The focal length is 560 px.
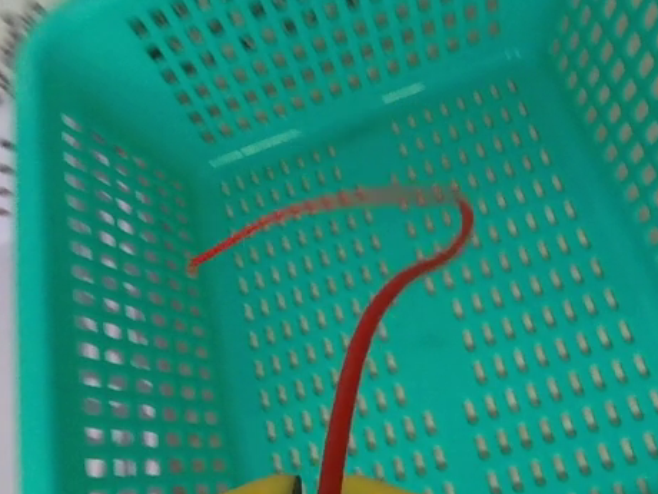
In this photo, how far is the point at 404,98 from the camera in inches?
12.06

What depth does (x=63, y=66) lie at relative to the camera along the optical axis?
9.88 inches

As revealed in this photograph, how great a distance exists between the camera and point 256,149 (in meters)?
0.316

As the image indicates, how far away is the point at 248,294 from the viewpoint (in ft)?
0.942

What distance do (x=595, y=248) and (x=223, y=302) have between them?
178 millimetres

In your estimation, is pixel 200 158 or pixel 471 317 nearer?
pixel 471 317

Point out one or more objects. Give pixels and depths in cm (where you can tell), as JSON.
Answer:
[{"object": "red cable", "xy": [356, 355]}, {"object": "green basket", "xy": [112, 341], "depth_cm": 21.1}]

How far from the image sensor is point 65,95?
0.247 m

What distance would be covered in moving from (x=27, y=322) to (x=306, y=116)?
0.179 metres

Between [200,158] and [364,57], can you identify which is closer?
[364,57]

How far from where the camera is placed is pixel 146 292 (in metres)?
0.243

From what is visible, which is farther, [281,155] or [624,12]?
[281,155]

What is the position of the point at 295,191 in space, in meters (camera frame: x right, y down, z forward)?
(-0.018, -0.029, 0.304)

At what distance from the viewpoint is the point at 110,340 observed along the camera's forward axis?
21.2cm

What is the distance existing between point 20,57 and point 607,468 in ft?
0.979

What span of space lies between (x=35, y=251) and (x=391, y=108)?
0.191 metres

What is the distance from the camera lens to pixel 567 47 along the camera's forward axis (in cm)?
27.3

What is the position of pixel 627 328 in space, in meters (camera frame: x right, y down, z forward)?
(0.126, 0.035, 0.238)
